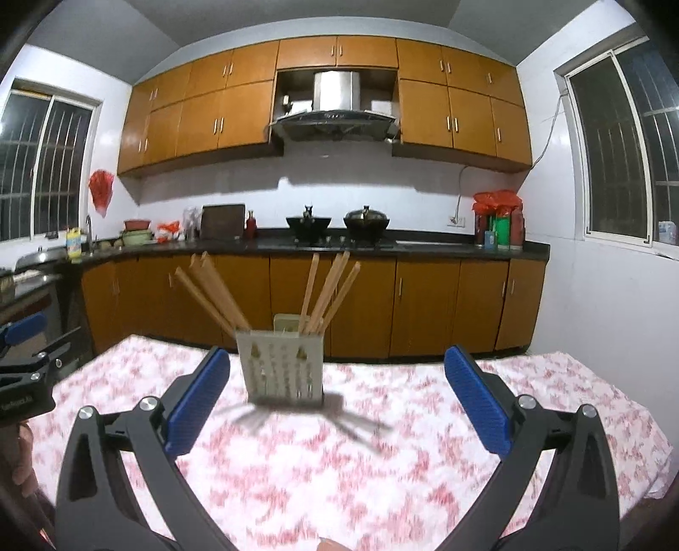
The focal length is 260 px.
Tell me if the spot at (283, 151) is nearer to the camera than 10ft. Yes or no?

yes

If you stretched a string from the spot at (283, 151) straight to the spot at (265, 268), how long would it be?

around 3.4ft

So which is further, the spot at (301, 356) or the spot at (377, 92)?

the spot at (377, 92)

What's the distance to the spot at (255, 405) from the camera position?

around 1.3ft

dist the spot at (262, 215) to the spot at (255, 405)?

around 6.1ft

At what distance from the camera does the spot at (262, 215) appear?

around 6.6ft

